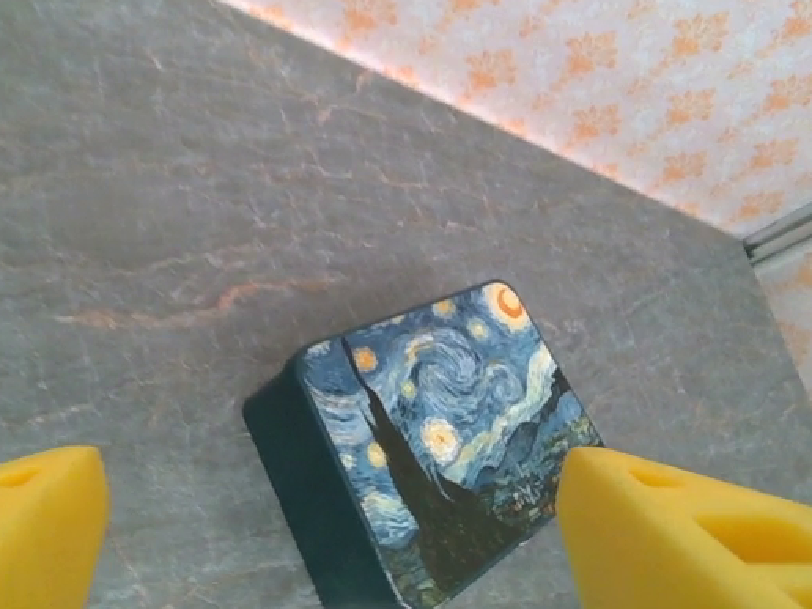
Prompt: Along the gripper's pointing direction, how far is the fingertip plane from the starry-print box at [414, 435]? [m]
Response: 0.165 meters

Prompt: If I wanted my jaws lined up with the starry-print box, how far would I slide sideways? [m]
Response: Right 0.041 meters

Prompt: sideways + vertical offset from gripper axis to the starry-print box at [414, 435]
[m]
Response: Right 0.041 meters / down 0.143 meters

